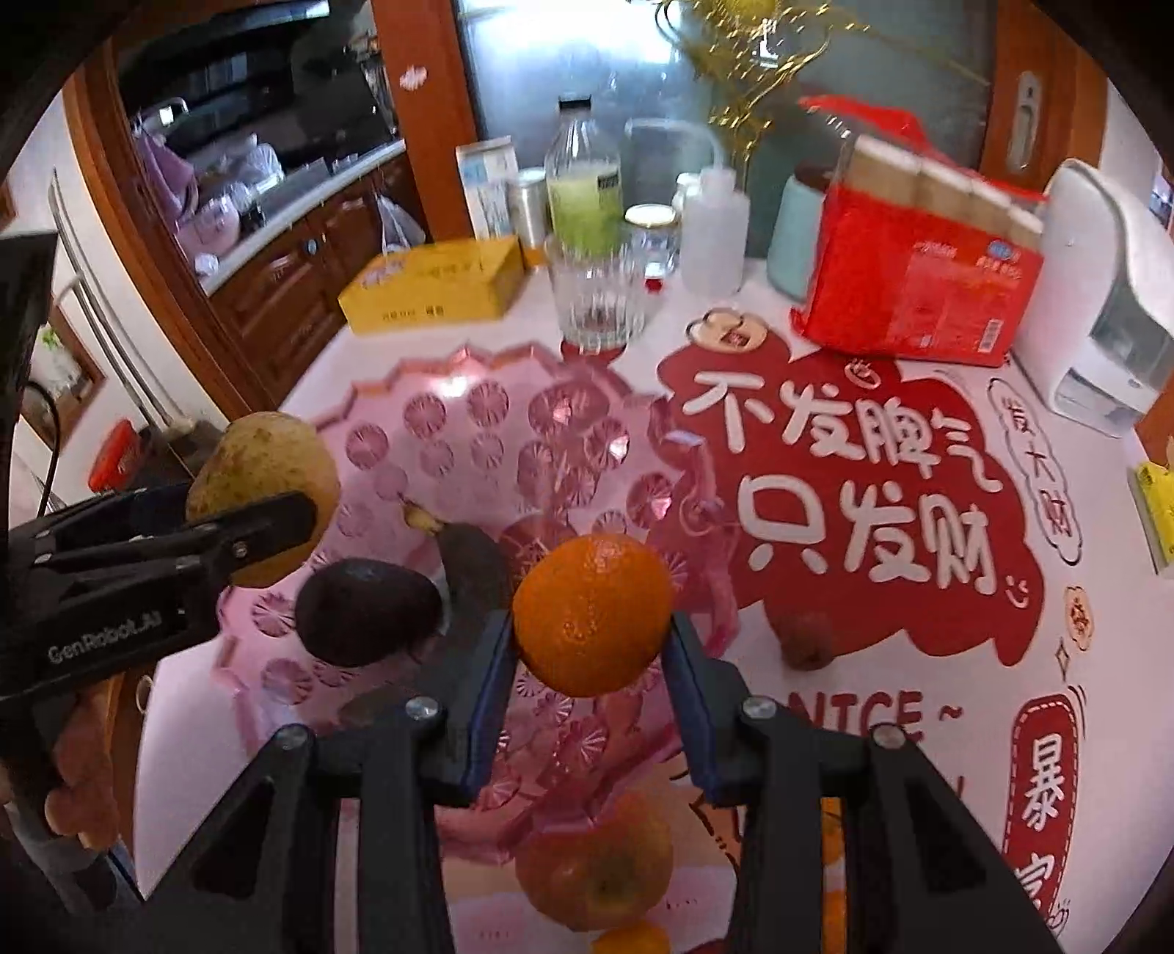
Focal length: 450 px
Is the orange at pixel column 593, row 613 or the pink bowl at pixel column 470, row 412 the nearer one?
the orange
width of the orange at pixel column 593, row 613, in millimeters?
approx. 40 mm
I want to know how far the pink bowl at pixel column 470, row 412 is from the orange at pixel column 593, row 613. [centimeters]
approx. 20.7 cm
